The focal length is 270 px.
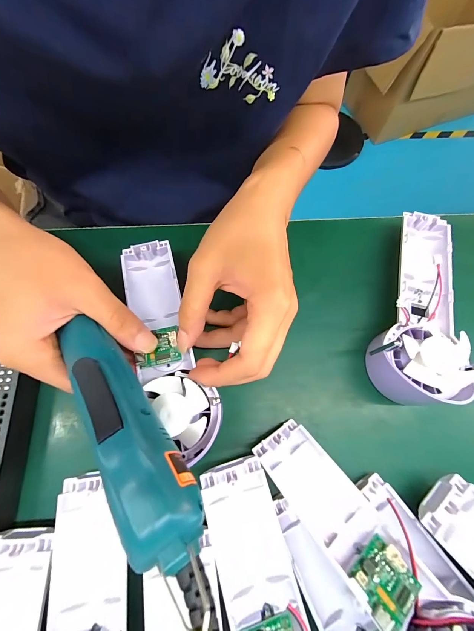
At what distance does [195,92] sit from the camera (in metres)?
0.24

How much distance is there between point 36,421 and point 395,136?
1795 millimetres

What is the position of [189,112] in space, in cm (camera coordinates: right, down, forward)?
(-4.4, -19.3, 25.2)

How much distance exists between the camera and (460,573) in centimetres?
16.7

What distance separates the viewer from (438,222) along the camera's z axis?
0.24m

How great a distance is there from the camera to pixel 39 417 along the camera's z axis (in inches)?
8.45

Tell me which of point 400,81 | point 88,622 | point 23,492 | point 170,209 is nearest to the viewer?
point 88,622

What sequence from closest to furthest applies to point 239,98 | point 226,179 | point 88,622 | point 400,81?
1. point 88,622
2. point 239,98
3. point 226,179
4. point 400,81

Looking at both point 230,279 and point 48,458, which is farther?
point 48,458

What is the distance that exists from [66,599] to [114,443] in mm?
124

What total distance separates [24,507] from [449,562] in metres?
0.29

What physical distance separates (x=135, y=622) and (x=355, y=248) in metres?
0.32

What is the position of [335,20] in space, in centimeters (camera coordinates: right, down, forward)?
(6.7, -20.2, 17.8)

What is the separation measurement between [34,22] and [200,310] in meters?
0.21

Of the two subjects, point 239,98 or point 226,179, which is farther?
point 226,179

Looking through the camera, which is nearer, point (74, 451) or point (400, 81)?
point (74, 451)

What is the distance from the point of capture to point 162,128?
264 mm

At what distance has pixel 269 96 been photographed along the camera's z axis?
0.22m

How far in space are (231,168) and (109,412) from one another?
26.9 cm

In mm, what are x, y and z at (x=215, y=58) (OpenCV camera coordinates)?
(-17, -208, 213)

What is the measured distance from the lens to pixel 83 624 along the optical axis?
0.16 meters

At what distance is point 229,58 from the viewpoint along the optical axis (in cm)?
21.2

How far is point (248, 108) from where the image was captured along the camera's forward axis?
0.24m
